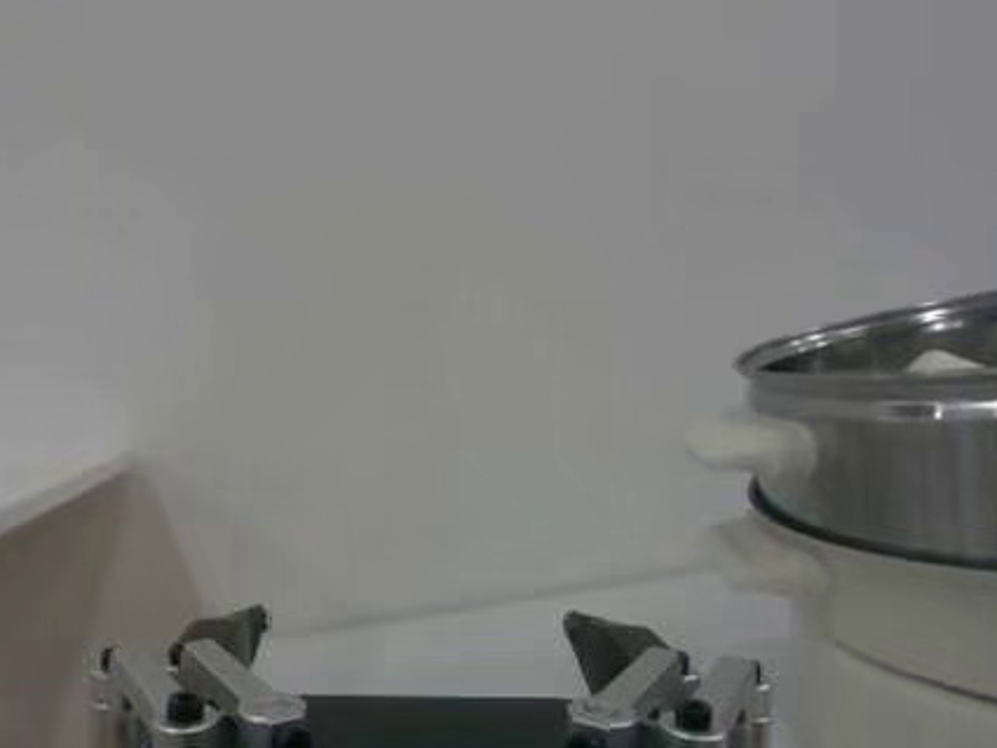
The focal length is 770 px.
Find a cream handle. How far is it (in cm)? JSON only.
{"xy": [763, 561], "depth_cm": 37.5}
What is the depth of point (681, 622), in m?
0.603
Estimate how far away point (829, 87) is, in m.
0.609
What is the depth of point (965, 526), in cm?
28.8
